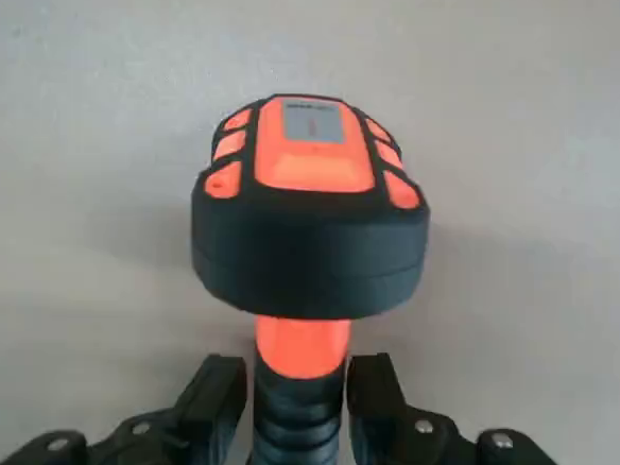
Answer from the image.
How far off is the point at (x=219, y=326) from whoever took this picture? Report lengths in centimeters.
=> about 19.8 centimetres
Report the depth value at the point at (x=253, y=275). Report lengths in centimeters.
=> about 9.6 centimetres
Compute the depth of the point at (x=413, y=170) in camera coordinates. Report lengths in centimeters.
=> about 19.0 centimetres
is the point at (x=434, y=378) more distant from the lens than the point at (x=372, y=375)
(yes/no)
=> yes
